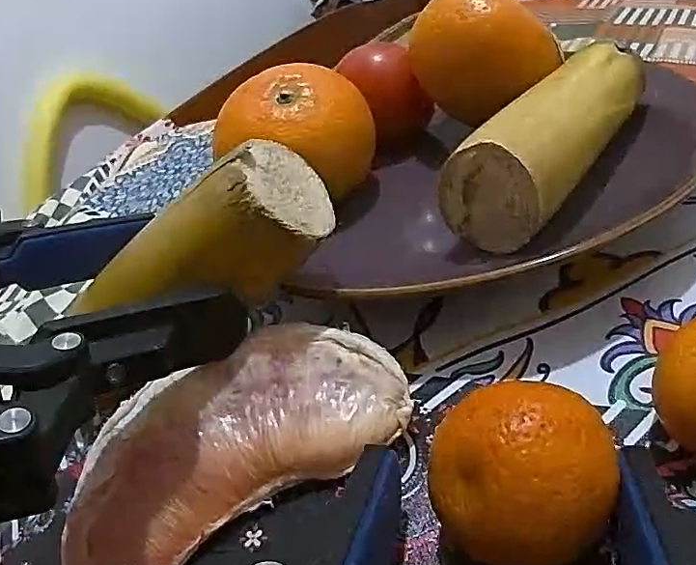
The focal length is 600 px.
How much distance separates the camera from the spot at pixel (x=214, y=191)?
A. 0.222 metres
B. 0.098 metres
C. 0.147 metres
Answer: C. 0.147 metres
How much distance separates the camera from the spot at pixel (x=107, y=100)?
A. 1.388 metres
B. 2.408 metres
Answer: A. 1.388 metres
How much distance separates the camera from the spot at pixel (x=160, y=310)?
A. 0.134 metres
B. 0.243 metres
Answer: A. 0.134 metres
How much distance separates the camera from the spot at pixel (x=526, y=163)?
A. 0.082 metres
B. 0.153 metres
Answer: B. 0.153 metres
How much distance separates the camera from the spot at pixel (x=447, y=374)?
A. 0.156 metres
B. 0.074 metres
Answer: A. 0.156 metres
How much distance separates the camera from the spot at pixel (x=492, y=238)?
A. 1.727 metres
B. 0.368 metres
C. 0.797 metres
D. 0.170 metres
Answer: D. 0.170 metres
